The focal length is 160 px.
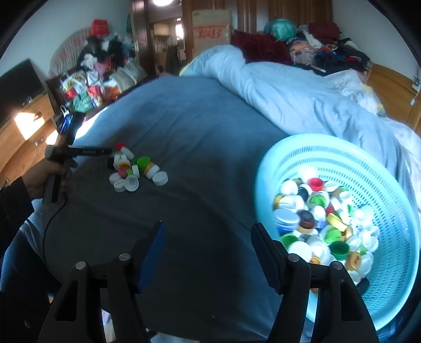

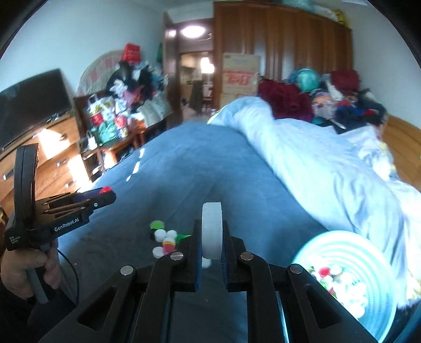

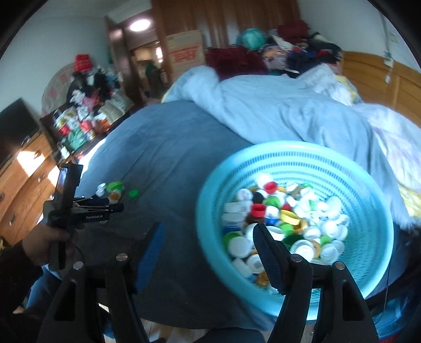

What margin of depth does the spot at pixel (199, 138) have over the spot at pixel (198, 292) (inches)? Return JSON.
{"answer_in": 16.4}
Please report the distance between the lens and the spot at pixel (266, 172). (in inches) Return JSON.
{"answer_in": 14.1}
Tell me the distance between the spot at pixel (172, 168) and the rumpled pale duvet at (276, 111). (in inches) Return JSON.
{"answer_in": 18.6}
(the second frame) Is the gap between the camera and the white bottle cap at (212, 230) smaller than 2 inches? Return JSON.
{"answer": false}
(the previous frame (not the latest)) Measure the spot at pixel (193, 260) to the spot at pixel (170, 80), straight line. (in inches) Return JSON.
{"answer_in": 100.2}
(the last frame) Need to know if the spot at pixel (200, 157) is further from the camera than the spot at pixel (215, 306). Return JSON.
{"answer": true}
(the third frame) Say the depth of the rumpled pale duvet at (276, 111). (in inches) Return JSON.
{"answer_in": 22.6}
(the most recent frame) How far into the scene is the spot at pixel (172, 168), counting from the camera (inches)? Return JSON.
{"answer_in": 19.8}
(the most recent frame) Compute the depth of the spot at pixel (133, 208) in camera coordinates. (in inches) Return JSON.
{"answer_in": 15.3}
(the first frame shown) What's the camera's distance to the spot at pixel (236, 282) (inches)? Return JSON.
{"answer_in": 7.4}
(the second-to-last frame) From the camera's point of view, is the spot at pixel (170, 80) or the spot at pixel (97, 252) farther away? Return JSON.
{"answer": "spot at pixel (170, 80)"}
